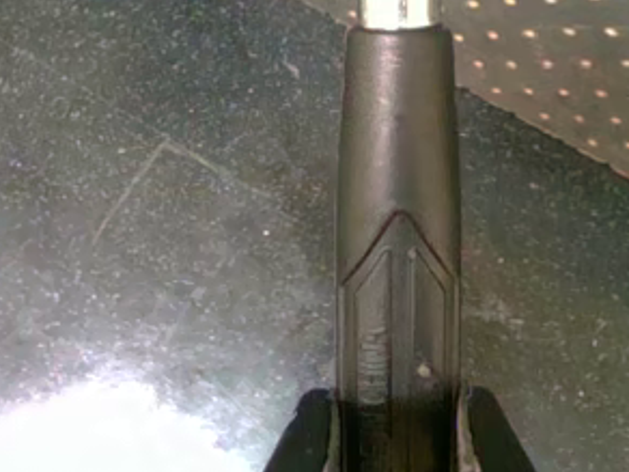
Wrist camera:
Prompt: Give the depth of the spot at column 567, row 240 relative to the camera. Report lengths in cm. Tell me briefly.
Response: The spot at column 567, row 240 has a depth from the camera of 32.3 cm.

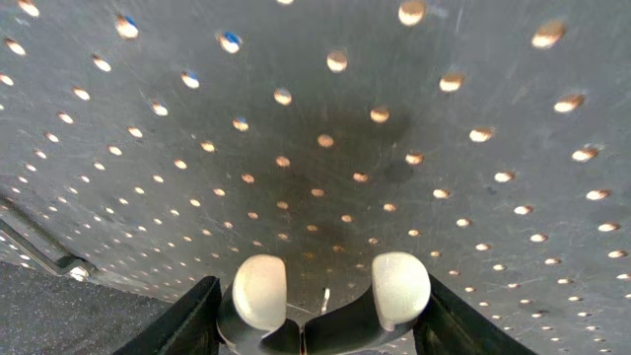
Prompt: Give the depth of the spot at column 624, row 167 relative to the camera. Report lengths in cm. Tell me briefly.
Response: The spot at column 624, row 167 has a depth from the camera of 8.2 cm.

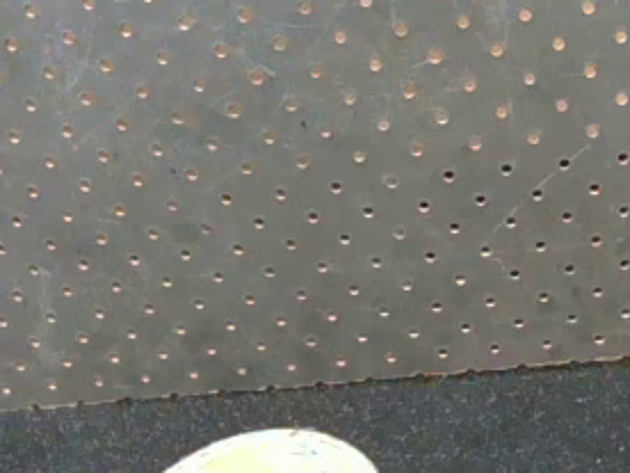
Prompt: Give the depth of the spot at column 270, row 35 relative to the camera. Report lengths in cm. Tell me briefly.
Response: The spot at column 270, row 35 has a depth from the camera of 33.0 cm.

